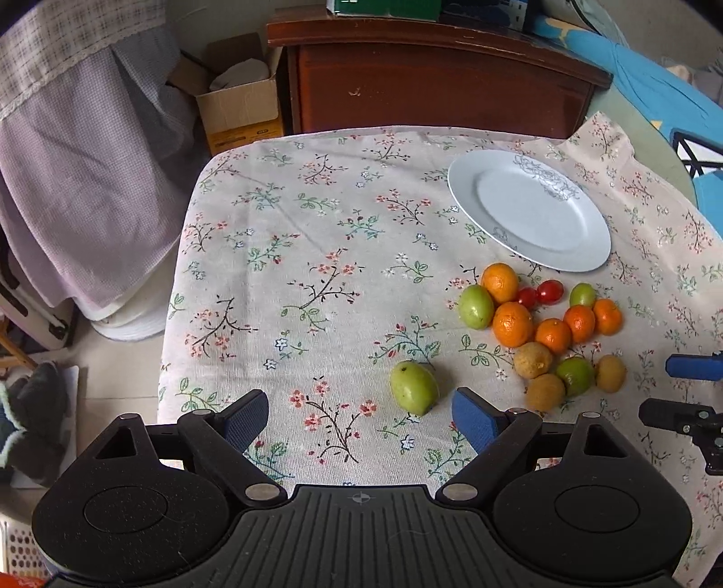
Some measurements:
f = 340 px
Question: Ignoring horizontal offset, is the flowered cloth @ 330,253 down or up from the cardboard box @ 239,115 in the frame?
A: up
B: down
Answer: B

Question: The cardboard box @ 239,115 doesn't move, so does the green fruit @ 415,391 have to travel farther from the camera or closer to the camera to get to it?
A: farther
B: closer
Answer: A

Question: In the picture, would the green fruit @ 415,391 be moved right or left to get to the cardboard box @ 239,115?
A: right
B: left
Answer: B

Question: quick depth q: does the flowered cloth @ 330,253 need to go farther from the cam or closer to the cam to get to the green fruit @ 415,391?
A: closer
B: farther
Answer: A

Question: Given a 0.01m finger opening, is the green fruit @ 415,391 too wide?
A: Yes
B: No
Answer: A

